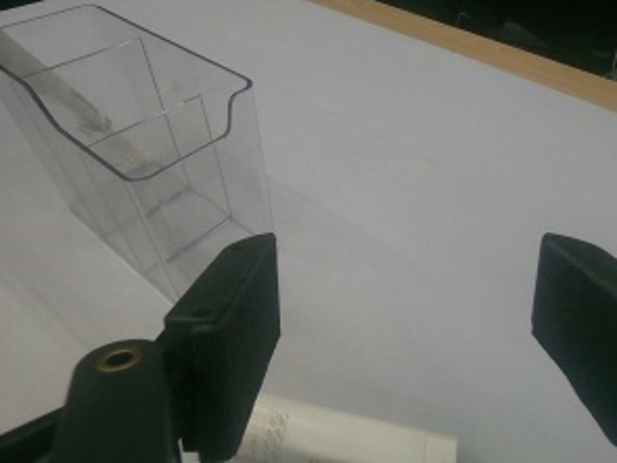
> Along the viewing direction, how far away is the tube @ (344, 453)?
159 mm
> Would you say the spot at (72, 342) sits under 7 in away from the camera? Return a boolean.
false
